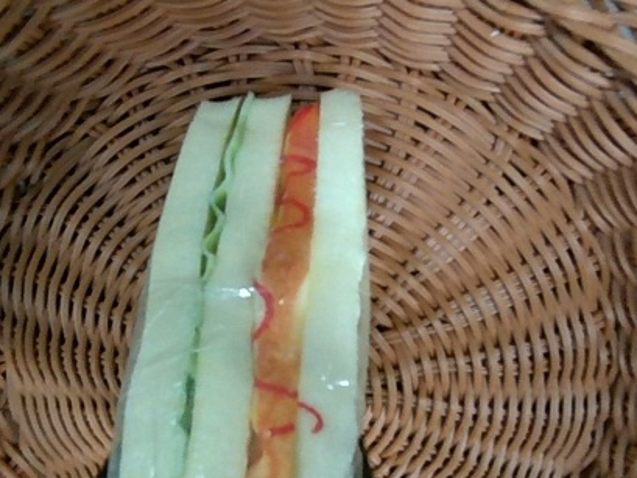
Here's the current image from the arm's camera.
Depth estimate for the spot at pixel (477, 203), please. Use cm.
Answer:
18.4 cm.
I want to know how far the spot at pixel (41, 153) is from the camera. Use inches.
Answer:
7.7 in.
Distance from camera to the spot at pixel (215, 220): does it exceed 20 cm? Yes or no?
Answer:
No.
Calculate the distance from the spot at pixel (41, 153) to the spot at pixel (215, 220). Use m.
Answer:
0.090 m.
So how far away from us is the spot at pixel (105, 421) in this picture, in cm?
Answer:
21.9 cm.
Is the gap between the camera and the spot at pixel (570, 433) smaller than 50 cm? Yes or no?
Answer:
Yes.
